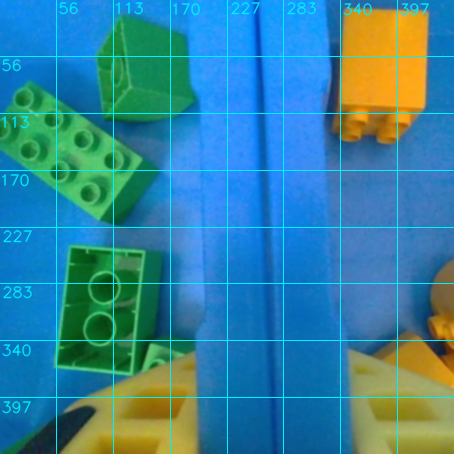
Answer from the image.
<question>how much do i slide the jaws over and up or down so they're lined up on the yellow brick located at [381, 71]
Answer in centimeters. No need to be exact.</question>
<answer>4 cm right, 6 cm up</answer>
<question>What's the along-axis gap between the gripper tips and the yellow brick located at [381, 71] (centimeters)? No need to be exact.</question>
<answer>8 cm</answer>
